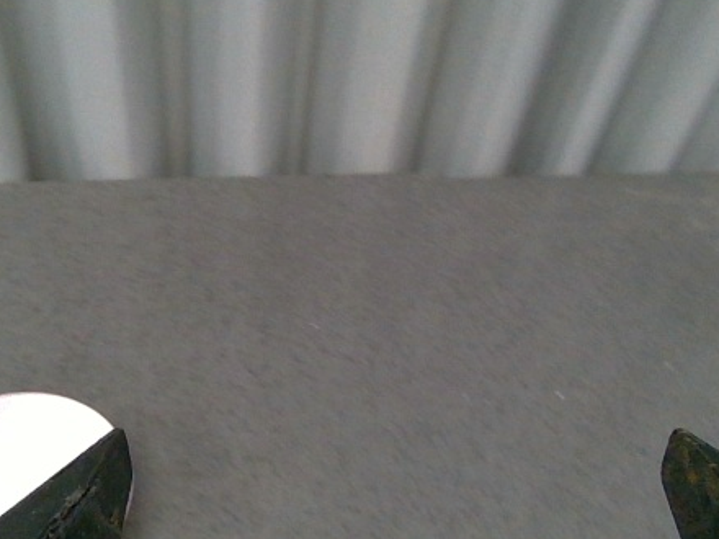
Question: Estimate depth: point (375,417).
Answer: Its depth is about 43.2 centimetres.

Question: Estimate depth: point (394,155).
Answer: Its depth is about 68.9 centimetres.

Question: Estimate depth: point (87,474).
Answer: Its depth is about 8.3 centimetres.

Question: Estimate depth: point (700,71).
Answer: Its depth is about 67.9 centimetres.

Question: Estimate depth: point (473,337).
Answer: Its depth is about 50.6 centimetres.

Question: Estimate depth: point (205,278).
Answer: Its depth is about 50.9 centimetres.

